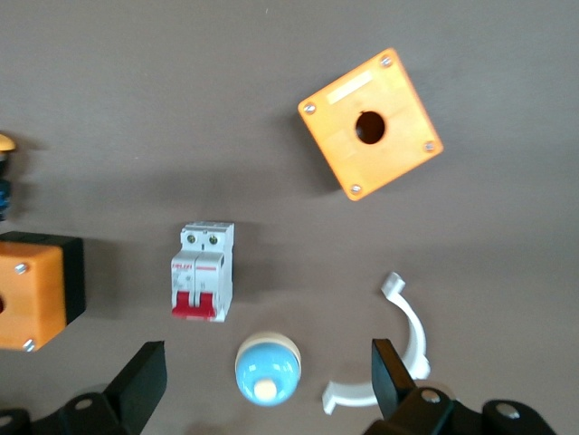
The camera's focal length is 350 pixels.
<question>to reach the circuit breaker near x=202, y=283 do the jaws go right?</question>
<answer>no</answer>
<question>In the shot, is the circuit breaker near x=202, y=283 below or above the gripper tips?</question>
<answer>above</answer>
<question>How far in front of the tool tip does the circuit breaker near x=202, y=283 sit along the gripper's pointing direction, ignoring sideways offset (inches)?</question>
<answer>4.0</answer>
